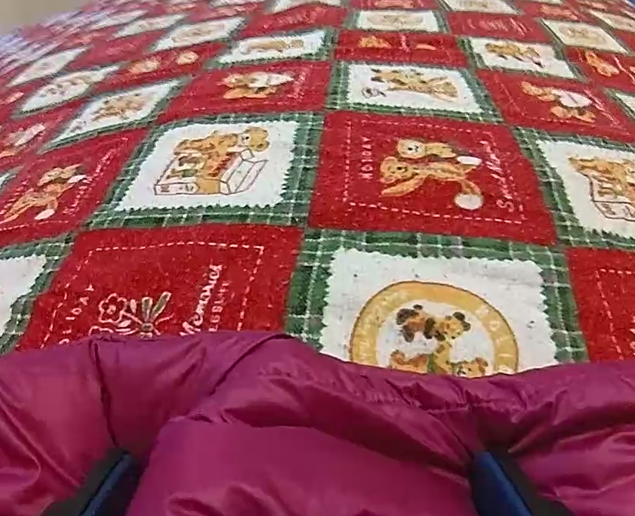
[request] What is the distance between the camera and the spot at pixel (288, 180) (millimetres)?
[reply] The spot at pixel (288, 180) is at a depth of 193 millimetres.
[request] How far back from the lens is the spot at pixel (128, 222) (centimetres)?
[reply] From the viewpoint of this photo, the spot at pixel (128, 222) is 18 centimetres away.
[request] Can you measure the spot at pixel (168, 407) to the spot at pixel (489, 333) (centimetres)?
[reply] The 3D distance between the spot at pixel (168, 407) and the spot at pixel (489, 333) comes to 9 centimetres.
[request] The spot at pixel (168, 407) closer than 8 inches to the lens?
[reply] yep
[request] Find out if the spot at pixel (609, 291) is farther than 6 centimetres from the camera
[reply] yep
